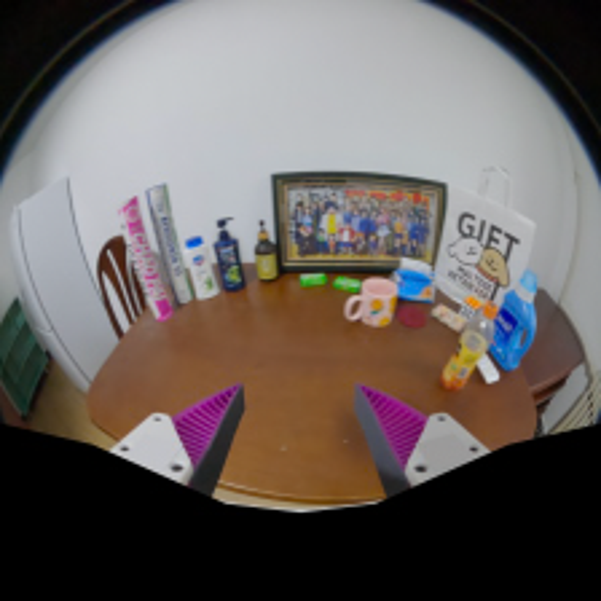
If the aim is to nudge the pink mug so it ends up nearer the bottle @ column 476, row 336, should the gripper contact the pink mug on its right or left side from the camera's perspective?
Left.
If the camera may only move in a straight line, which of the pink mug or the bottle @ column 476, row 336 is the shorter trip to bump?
The bottle.
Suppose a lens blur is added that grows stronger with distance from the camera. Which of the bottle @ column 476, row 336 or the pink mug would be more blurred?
The pink mug.
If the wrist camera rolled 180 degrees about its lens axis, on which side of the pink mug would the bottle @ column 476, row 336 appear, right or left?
Left.
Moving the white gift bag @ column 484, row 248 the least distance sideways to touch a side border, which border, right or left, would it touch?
Right.
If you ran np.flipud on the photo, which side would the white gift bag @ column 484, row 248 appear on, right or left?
Right.
